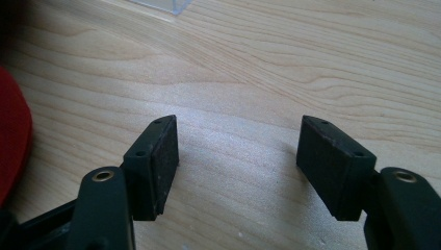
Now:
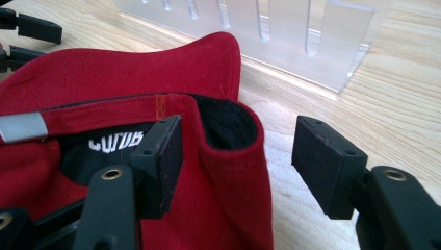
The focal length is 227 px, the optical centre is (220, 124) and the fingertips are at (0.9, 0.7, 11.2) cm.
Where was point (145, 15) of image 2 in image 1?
out of view
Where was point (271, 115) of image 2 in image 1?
[99, 43]
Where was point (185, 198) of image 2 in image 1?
out of view
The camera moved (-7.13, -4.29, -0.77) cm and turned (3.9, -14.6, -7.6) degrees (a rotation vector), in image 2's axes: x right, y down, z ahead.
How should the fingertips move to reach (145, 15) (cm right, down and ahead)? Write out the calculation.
In image 1: out of view, so can't triangulate
Estimated depth ~ 27.0 cm
Right of the camera ~ -9.0 cm
Down from the camera ~ -13.1 cm
Offset = (right, down, depth) - fingertips = (-9.0, -13.1, 27.0) - (0.9, 0.7, 11.2) = (-9.9, -13.8, 15.8) cm
Would closing now pinch that exact spot? no
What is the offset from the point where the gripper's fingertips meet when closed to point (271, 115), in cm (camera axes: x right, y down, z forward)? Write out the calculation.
In image 1: (99, 43)
Lens distortion: small
With the camera's turn undone = (99, 43) rotated by (-3.9, 14.6, 7.6) degrees = (176, 56)
Parallax in x = 176 - 271 = -95 px
Pixels from centre = 176 - 220 = -44 px
Depth = (focal length * move right - pixels from centre * move ahead) / parallax = (227 * (-7.13) - (-44) * (-0.77)) / (-95) = (-1618.51 - 33.88) / (-95) = -1652.39 / (-95) = 17.4 cm
Right of the camera = (x - centre x) * depth / focal length = (271 - 220) * 17.4 / 227 = 3.9 cm
Down from the camera = (y - centre y) * depth / focal length = (115 - 124) * 17.4 / 227 = -0.7 cm
Offset = (right, down, depth) - fingertips = (3.9, -0.7, 17.4) - (0.9, 0.7, 11.2) = (3.0, -1.4, 6.2) cm
Would closing now pinch that exact spot? no
